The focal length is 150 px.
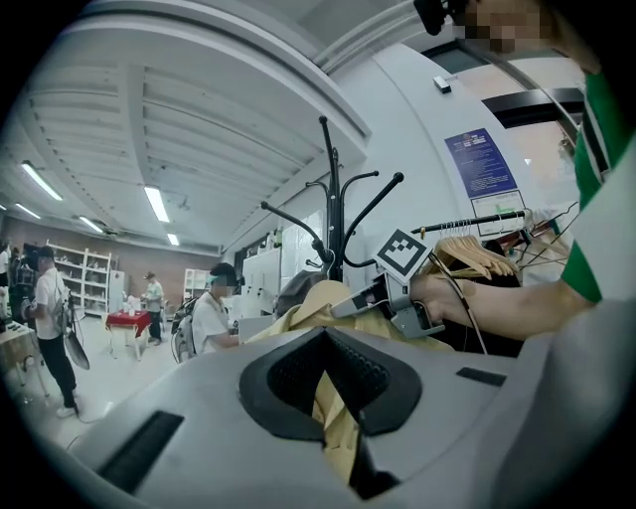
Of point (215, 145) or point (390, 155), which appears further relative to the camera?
point (215, 145)

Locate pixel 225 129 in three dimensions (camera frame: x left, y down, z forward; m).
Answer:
(0.893, -1.162, 1.023)

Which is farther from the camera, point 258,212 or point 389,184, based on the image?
point 258,212

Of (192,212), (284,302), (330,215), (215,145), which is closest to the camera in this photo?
(284,302)

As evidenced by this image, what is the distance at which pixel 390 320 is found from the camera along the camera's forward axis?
0.220 m

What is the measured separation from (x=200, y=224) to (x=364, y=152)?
3.913 m

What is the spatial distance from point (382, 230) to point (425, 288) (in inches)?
33.32

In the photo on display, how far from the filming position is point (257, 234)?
337.0 cm

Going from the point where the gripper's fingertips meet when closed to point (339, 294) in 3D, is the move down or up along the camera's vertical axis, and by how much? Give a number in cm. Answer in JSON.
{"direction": "down", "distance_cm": 2.5}

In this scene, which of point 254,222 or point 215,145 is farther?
point 254,222

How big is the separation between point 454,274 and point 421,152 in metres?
0.879

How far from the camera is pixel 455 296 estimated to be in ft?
0.608

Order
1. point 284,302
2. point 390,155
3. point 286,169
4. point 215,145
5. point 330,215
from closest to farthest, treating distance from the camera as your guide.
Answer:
point 284,302
point 330,215
point 390,155
point 215,145
point 286,169

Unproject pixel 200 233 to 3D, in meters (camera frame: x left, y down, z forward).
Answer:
(3.559, -0.610, 3.730)

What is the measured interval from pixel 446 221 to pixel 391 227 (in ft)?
1.119

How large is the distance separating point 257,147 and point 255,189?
33.09 inches

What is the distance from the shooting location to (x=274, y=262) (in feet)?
3.564

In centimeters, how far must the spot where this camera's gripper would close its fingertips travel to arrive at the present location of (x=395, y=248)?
15.0

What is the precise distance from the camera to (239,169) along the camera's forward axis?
1.610m

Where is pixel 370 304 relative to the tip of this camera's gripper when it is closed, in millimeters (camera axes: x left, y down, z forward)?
(-68, 25, 107)

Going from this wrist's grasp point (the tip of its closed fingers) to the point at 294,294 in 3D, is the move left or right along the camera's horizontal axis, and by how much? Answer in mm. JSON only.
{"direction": "left", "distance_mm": 71}

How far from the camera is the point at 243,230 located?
3265 millimetres

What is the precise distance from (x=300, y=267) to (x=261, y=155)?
4.644 ft

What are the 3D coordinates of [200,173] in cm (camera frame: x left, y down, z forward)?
(160.1, -106.9, 154.1)

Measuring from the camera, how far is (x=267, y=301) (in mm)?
1076

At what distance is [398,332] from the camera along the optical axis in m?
0.206

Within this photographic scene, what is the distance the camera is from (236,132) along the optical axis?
3.521ft
